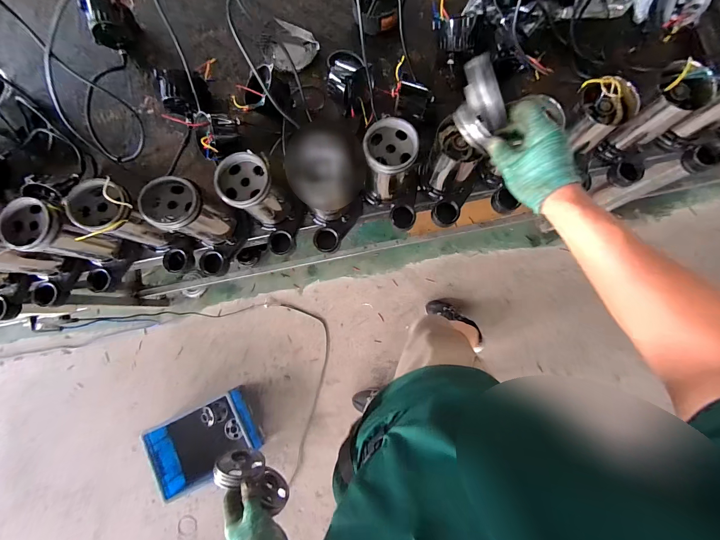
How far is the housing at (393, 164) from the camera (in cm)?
60.5
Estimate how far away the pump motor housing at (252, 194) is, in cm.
61.2
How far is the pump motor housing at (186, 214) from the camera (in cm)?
61.5
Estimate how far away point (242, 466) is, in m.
0.587
